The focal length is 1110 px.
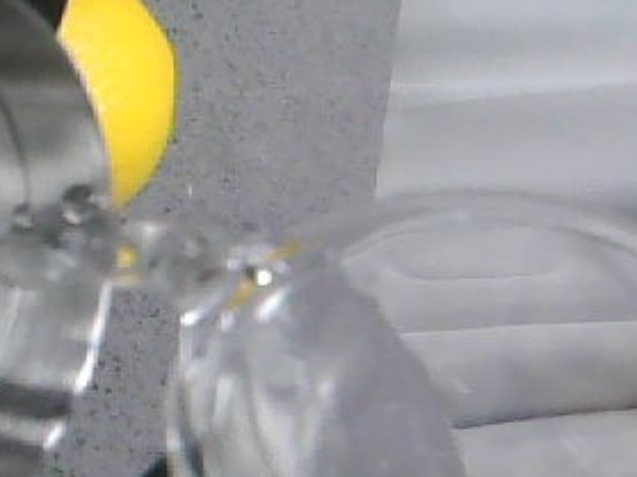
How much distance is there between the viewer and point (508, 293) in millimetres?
107

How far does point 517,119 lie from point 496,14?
0.298 feet

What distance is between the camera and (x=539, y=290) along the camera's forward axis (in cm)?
10.6

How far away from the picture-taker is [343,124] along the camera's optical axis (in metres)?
0.636

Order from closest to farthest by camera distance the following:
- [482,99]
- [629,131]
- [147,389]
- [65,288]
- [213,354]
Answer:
1. [213,354]
2. [65,288]
3. [147,389]
4. [629,131]
5. [482,99]

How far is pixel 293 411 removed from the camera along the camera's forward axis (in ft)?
0.353

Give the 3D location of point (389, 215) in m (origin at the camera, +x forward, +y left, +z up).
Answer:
(0.104, -0.007, 0.002)

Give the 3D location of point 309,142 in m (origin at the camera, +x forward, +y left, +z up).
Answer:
(0.595, 0.005, 0.051)

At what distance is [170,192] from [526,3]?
333mm

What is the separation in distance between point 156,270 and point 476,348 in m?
0.104

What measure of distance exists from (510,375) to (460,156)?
56.2 centimetres

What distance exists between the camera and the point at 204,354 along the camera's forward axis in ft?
0.324

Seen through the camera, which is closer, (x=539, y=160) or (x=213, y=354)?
(x=213, y=354)

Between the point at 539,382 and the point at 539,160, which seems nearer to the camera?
the point at 539,382

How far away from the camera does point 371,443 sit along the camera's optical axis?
114mm

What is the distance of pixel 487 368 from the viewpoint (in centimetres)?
11.2

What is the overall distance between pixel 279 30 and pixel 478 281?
1.548 ft

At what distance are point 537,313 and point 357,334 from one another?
1.8 centimetres

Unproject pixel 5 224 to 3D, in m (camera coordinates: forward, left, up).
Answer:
(0.120, 0.031, 0.002)

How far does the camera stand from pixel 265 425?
10.7 cm

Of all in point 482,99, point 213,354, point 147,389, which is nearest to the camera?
point 213,354

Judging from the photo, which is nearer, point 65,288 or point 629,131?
point 65,288

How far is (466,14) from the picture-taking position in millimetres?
716
